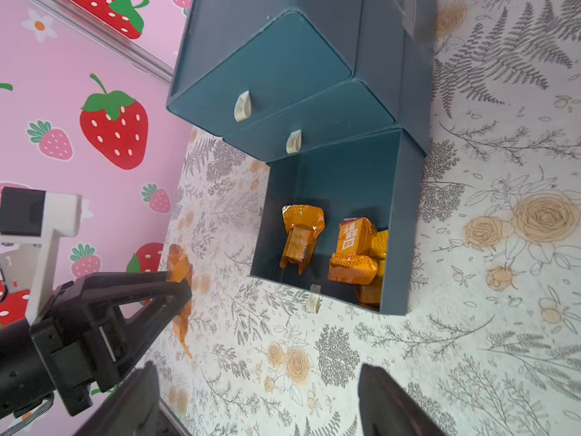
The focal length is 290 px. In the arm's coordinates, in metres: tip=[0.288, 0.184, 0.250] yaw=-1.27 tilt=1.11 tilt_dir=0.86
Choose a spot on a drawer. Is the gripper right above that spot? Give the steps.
Drawer: pixel (343, 113)
Spot straight below the gripper: (468, 370)
Offset right in the picture: about -0.022 m
Offset up in the picture: about 0.199 m
Picture right, in the arm's axes = (cos(yaw), sin(yaw)) = (cos(-1.27), sin(-1.27)) = (0.296, -0.955)
Picture up, in the arm's axes = (-sin(yaw), cos(yaw)) = (0.955, 0.296)
Move = offset right * picture right + offset up * picture up = -0.022 * (0.296, -0.955) + 0.199 * (0.955, 0.296) = (0.184, 0.080) m
Goal = tip + move = (0.288, 0.184) + (0.184, 0.080) = (0.472, 0.264) m
Length of the move = sqrt(0.184^2 + 0.080^2) = 0.201 m
Lined up (within 0.02 m)? 0.201 >= 0.02, so no
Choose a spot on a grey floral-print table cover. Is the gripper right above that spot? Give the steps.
Grey floral-print table cover: pixel (530, 349)
Spot straight below the gripper: (468, 370)
Offset right in the picture: about 0.044 m
Offset up in the picture: about 0.015 m
Picture right, in the arm's axes = (cos(yaw), sin(yaw)) = (cos(-1.27), sin(-1.27)) = (0.296, -0.955)
Picture up, in the arm's axes = (-sin(yaw), cos(yaw)) = (0.955, 0.296)
Move = offset right * picture right + offset up * picture up = 0.044 * (0.296, -0.955) + 0.015 * (0.955, 0.296) = (0.027, -0.038) m
Goal = tip + move = (0.288, 0.184) + (0.027, -0.038) = (0.315, 0.146) m
Length of the move = sqrt(0.027^2 + (-0.038)^2) = 0.047 m
Lined up (within 0.02 m)? 0.047 >= 0.02, so no
